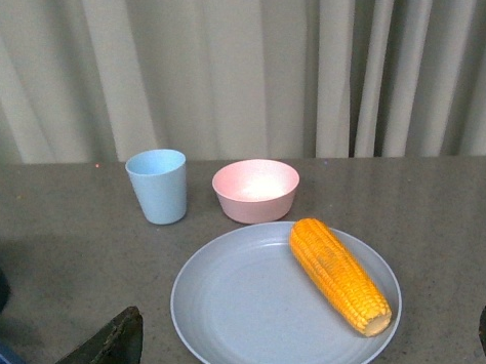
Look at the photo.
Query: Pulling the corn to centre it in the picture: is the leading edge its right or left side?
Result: Left.
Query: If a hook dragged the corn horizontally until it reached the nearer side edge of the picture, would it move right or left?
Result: Right.
